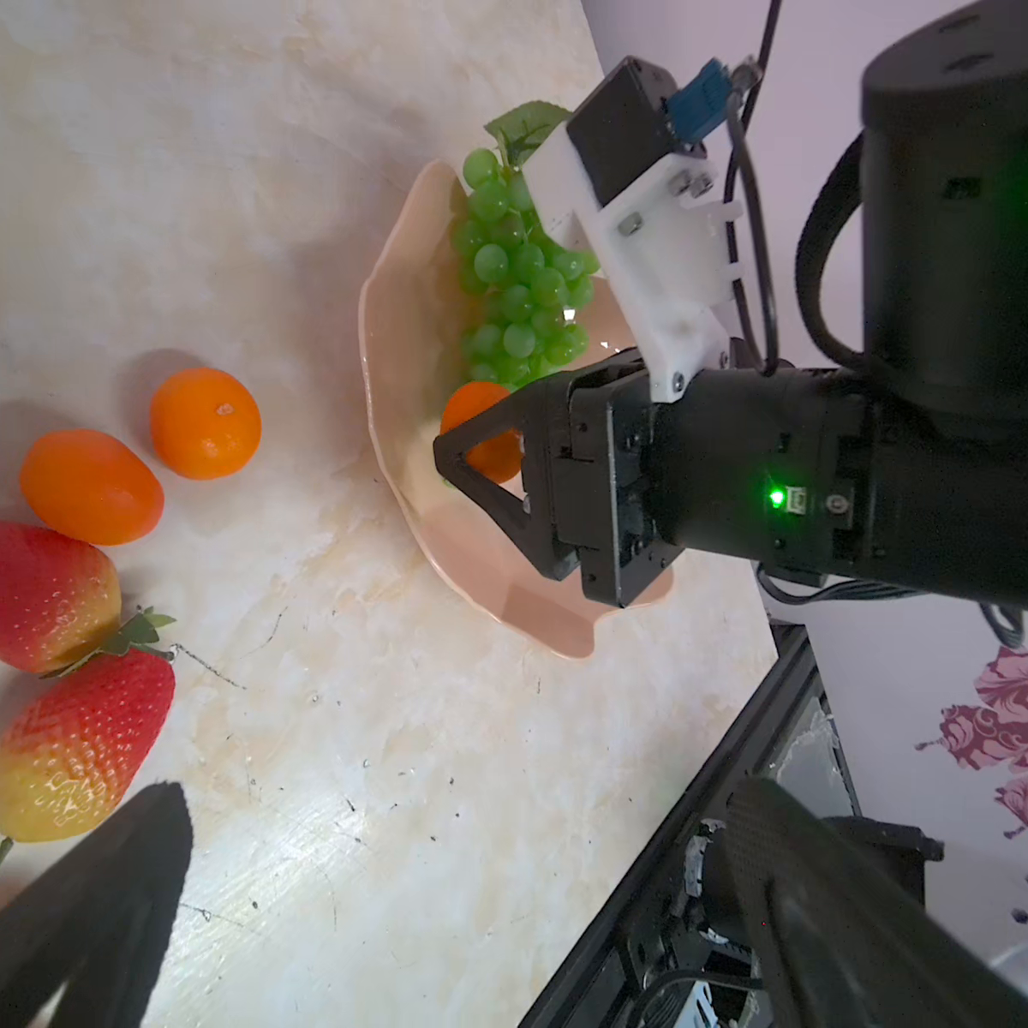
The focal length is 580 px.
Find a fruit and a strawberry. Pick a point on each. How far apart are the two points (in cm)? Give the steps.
Fruit: at (94, 494), depth ≈ 18.6 cm
Strawberry: at (20, 587), depth ≈ 17.4 cm
Offset in the image plane ≈ 3.0 cm
Depth offset = 18.6 − 17.4 = 1.2 cm
Straight-line distance = √(offset in the image plane² + depth offset²) = √(3.0² + 1.2²) = 3.2 cm
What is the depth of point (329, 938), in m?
0.243
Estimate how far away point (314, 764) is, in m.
0.252
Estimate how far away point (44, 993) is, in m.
0.068
